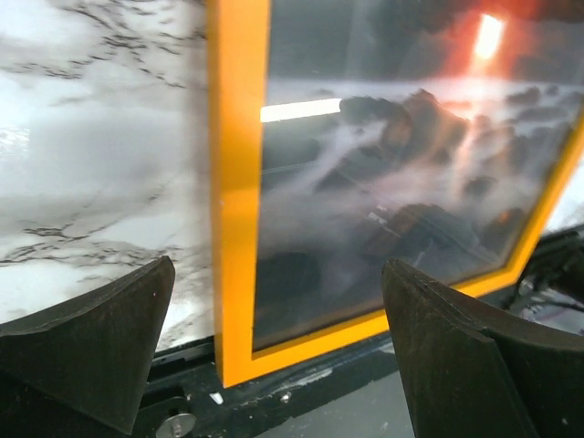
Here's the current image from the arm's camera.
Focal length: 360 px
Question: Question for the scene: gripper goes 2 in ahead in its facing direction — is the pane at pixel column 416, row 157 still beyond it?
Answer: yes

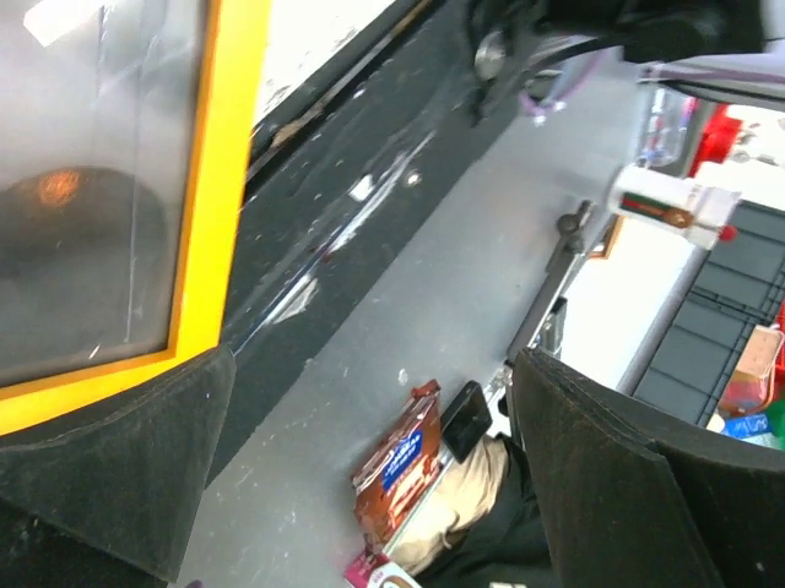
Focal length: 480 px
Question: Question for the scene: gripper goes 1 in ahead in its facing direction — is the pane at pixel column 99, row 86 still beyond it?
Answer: yes

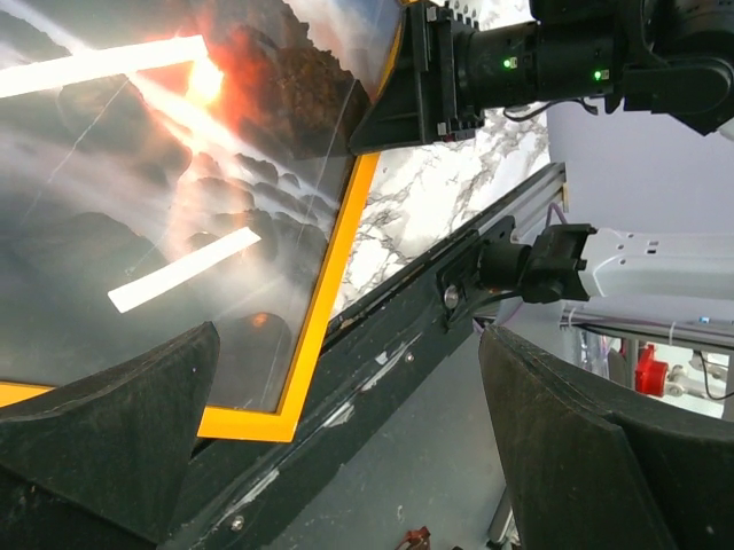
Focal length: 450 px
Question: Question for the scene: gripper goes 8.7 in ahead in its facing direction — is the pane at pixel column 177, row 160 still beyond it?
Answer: no

